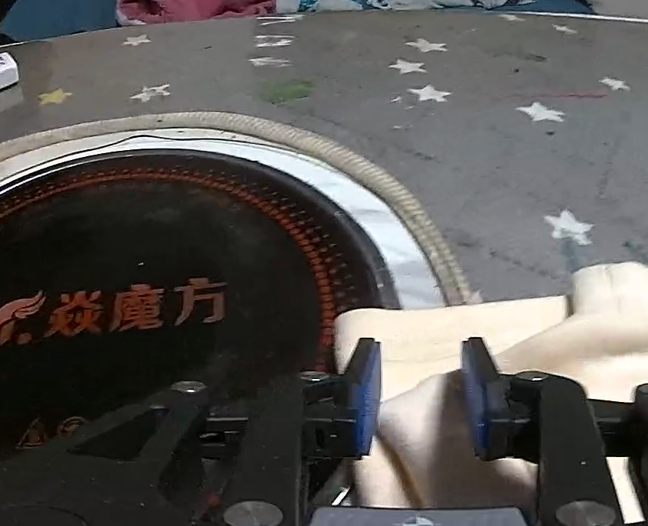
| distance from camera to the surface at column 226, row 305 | 21.2cm. |
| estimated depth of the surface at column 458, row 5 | 158.2cm. |
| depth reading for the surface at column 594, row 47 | 43.3cm. |
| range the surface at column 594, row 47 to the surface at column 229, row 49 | 31.4cm. |
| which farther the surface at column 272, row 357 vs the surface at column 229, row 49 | The surface at column 229, row 49. |
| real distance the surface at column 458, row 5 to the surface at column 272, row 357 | 166.8cm. |
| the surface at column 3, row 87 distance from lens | 35.6cm. |
